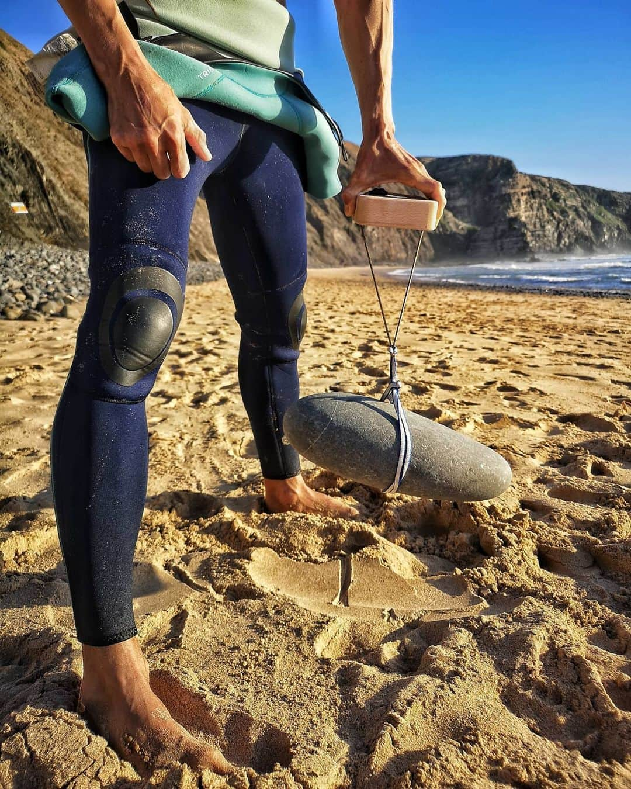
wondering how long the rope loop is
Report lengths in cm. Answer in a sentence.
The real-world length of the rope loop comes to approximately 41.9 centimeters.
How far from the large gray stone at pixel (376, 447) is the rope loop at pixel (392, 376)? Report lengths in cm. Reply in plain English.
Straight-line distance, the rope loop at pixel (392, 376) to the large gray stone at pixel (376, 447): 15.2 centimeters.
